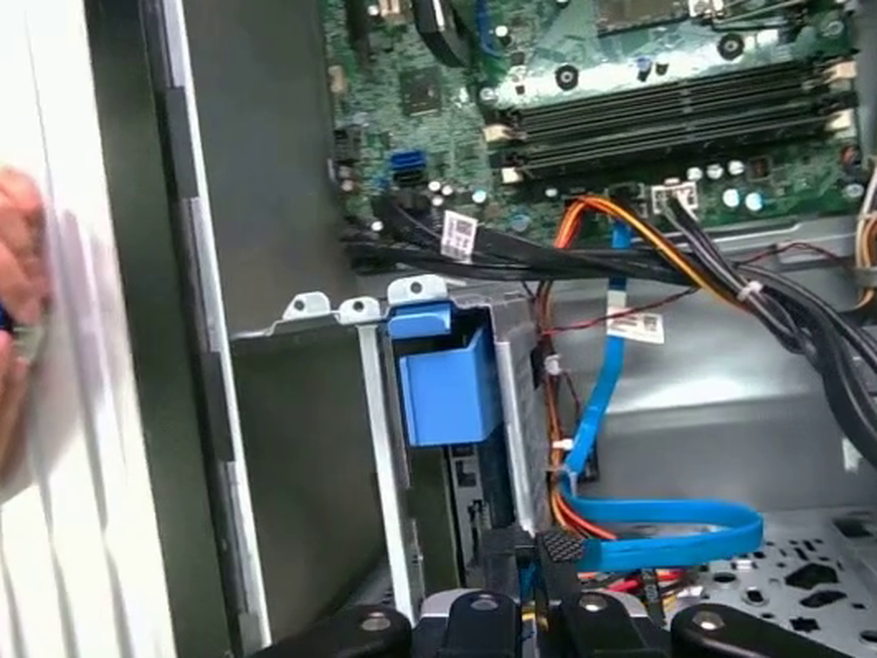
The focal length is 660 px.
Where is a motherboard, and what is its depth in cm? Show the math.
Pixel: (534, 57)
Edge pixels: (329, 72), (854, 72)
Apparent size = 854 − 329 = 525 px
True size ≈ 24.3 cm
Distance from the camera = focal length × true size ÷ apparent size = 660 × 24.3 ÷ 525 = 30.5 cm
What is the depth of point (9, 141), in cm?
40.2
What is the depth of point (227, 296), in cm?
19.1
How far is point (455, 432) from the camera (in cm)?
18.5
